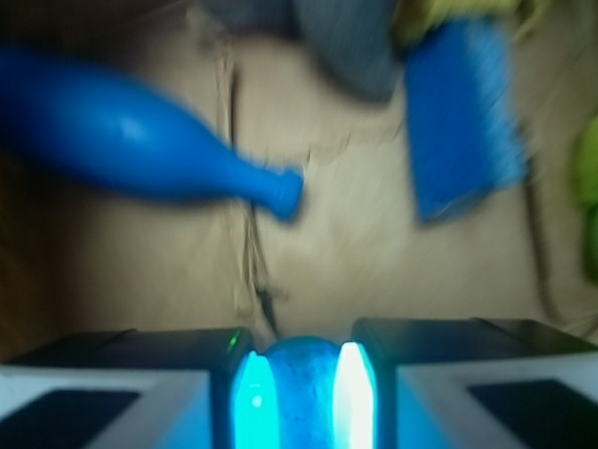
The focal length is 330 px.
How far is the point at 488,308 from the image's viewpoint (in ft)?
0.400

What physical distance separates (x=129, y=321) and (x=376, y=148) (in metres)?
0.113

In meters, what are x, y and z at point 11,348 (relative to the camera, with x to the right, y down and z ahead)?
(-0.110, 0.047, 0.113)

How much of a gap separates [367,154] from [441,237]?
1.62 inches

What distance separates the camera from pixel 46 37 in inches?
4.70

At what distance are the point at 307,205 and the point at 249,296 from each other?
0.039 meters

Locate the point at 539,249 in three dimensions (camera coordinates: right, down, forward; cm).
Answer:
(9.2, 0.9, 12.3)

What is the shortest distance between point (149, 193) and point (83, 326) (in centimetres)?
5.9

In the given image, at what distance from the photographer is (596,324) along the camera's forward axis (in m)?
0.119

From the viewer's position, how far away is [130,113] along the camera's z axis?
3.89 inches

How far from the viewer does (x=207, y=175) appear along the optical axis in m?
0.107

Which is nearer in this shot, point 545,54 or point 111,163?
point 111,163

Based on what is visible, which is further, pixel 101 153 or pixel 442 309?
pixel 442 309

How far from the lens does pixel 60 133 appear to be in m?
0.096

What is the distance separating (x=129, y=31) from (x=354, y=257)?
0.407 feet

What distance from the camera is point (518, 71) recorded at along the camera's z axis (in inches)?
5.05

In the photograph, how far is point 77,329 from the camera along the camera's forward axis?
0.118 m

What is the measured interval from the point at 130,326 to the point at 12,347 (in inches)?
1.88

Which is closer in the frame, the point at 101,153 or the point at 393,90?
the point at 101,153

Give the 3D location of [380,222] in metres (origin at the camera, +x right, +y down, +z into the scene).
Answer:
(0.030, -0.001, 0.124)

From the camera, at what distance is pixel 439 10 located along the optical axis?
99 millimetres
